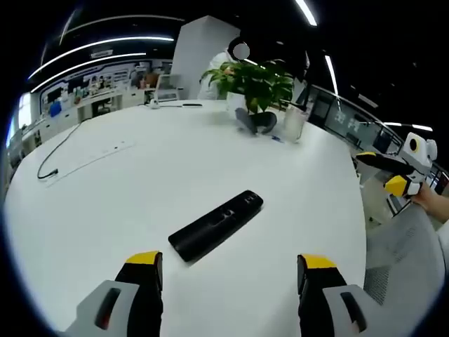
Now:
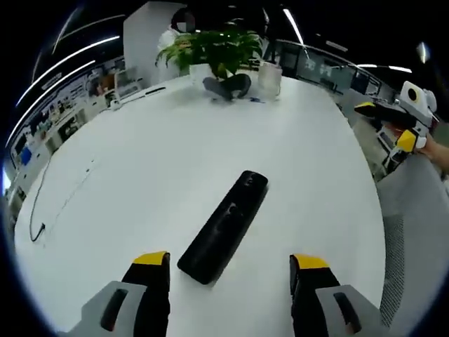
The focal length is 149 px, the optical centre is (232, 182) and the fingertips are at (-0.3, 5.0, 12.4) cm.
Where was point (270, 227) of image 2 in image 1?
[254, 238]
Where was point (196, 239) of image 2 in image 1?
[191, 224]
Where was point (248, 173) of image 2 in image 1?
[249, 192]
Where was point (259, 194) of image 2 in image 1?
[253, 211]
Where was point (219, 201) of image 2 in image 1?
[219, 204]
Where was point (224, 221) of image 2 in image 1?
[218, 219]
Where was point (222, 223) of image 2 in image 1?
[216, 220]
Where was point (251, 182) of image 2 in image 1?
[250, 199]
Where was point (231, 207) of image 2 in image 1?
[228, 212]
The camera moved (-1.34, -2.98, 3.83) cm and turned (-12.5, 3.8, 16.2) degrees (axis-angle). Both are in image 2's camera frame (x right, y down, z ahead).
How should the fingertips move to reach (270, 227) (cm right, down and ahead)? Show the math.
Same point in image 1: (254, 238)
Lens distortion: small
Corrected for the turn = (254, 238) rotated by (12.5, -3.8, -16.2) degrees = (253, 197)
Parallax in y = 197 - 227 = -30 px
Pixels from centre = 197 - 182 = 15 px
Depth = (focal length * move down - pixels from centre * move ahead) / parallax = (149 * (-2.98) - 15 * 3.83) / (-30) = (-444.02 - 57.45) / (-30) = -501.47 / (-30) = 16.7 cm
Right of the camera ≈ 4.5 cm
Down from the camera ≈ 5.4 cm
Offset = (right, down, depth) - fingertips = (4.5, 5.4, 16.7) - (-0.3, 5.0, 12.4) = (4.8, 0.4, 4.3) cm
Between the fingers? no
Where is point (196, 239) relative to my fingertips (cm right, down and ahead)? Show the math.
Same point in image 1: (191, 224)
Lens distortion: small
Corrected for the turn = (191, 224) rotated by (12.5, -3.8, -16.2) degrees = (191, 202)
Parallax in y = 202 - 239 = -37 px
Pixels from centre = 202 - 182 = 20 px
Depth = (focal length * move down - pixels from centre * move ahead) / parallax = (149 * (-2.98) - 20 * 3.83) / (-37) = (-444.02 - 76.6) / (-37) = -520.62 / (-37) = 14.1 cm
Right of the camera ≈ -3.7 cm
Down from the camera ≈ 5.8 cm
Offset = (right, down, depth) - fingertips = (-3.7, 5.8, 14.1) - (-0.3, 5.0, 12.4) = (-3.4, 0.8, 1.7) cm
Between the fingers? no
